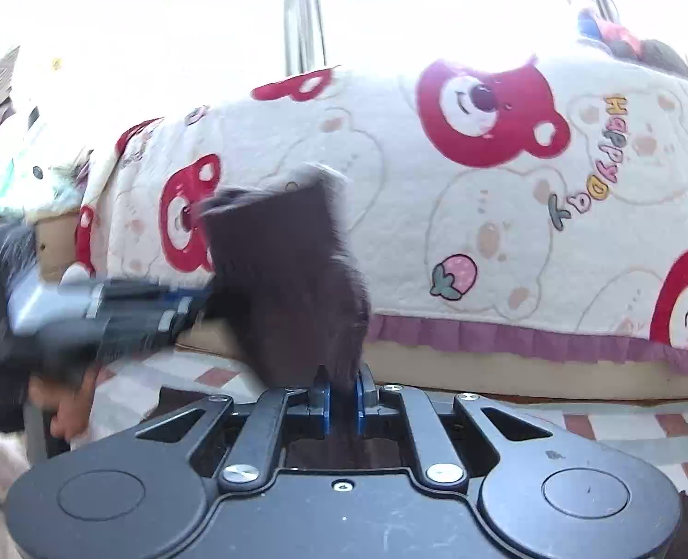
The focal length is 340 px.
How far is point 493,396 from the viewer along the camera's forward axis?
1.583ft

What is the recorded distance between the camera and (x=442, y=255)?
0.475m

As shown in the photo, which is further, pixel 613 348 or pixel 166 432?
pixel 613 348

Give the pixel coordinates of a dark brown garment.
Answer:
[292, 276]

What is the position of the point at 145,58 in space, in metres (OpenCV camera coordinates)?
(-0.776, -0.889, 0.967)

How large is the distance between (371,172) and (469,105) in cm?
18.4

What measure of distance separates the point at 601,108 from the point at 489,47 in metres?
0.199

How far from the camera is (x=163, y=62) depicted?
101.5 centimetres

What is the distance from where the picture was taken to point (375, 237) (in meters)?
0.505

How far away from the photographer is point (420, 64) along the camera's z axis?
1.487 ft

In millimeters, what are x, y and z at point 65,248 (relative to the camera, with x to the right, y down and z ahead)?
(-836, -105, 770)

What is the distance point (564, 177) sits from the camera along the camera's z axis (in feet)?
1.289

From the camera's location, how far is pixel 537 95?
391 mm

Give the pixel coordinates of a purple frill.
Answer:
(533, 340)

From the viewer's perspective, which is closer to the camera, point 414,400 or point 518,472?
point 518,472

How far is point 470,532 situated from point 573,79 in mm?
582

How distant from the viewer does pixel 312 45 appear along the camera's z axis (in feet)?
4.528

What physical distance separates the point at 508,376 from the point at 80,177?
4.054 ft

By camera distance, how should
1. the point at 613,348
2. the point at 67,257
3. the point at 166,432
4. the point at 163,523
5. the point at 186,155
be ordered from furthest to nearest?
the point at 67,257
the point at 186,155
the point at 613,348
the point at 166,432
the point at 163,523
